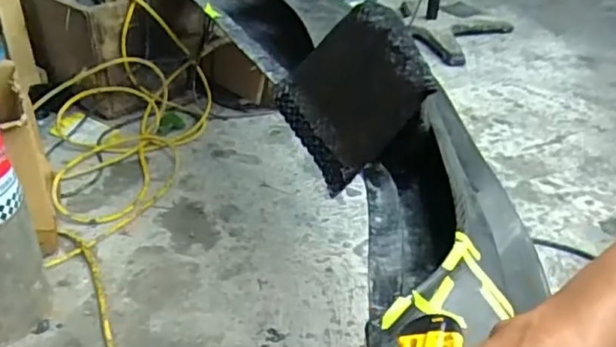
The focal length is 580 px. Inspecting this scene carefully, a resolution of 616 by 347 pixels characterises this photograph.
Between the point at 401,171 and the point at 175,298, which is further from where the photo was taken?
the point at 175,298

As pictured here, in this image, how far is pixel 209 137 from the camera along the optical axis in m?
1.373

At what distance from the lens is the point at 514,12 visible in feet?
7.152

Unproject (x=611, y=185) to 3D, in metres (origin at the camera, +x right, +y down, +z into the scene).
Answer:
(0.616, 0.022, 1.261)

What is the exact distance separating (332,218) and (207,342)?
37.4cm

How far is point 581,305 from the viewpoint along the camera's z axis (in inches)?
12.14

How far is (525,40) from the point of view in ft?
6.439

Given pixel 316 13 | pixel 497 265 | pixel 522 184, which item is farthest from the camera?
pixel 522 184

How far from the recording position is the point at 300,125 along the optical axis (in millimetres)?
791

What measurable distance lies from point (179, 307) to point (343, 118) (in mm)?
426

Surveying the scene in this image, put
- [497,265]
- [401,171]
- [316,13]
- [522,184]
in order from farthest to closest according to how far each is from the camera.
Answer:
1. [522,184]
2. [316,13]
3. [401,171]
4. [497,265]

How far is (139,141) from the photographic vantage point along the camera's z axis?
1.317 metres

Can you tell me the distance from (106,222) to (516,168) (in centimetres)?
86.7

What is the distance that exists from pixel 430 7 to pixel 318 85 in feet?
4.186

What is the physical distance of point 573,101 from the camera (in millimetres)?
1599

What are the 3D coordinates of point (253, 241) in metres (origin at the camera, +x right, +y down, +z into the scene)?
(-0.103, 0.125, 1.070)

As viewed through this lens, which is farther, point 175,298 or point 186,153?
point 186,153

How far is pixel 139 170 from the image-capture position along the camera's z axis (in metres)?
1.265

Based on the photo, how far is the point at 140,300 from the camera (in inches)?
36.86

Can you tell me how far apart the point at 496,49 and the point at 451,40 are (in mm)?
138

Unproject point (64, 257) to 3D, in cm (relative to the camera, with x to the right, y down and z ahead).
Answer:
(-43.8, 15.1, 101.0)

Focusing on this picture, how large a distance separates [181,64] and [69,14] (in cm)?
29.5
